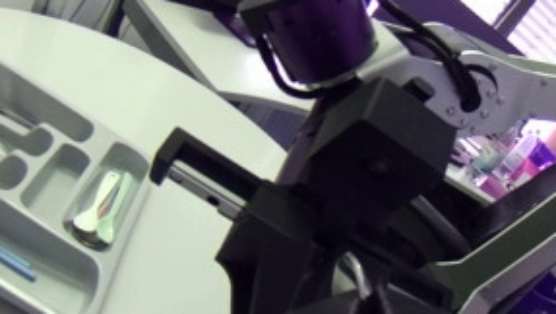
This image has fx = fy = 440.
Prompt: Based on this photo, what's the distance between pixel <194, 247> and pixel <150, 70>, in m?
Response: 0.436

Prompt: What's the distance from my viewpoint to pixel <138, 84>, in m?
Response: 0.852

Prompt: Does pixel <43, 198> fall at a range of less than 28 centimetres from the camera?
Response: No

